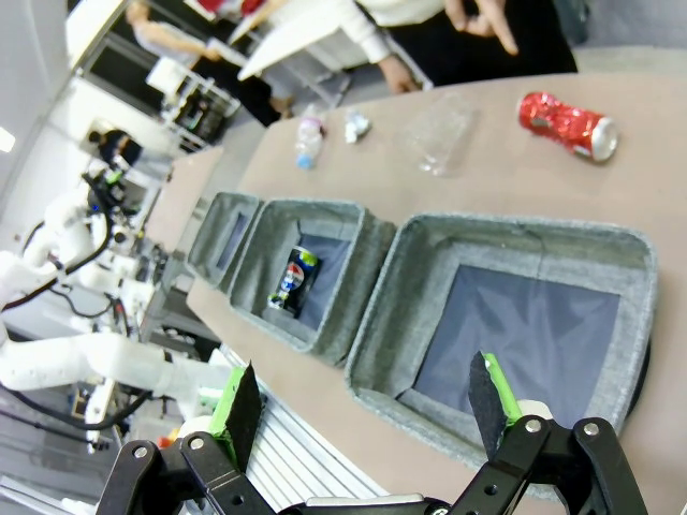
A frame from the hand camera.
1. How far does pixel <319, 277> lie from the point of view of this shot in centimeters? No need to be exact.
67 cm.
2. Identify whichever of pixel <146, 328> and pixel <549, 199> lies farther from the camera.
Pixel <146, 328>.
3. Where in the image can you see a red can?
<564, 122>
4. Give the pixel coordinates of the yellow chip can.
Not in this picture.
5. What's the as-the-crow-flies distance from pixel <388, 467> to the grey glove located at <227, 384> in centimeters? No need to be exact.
Not found.
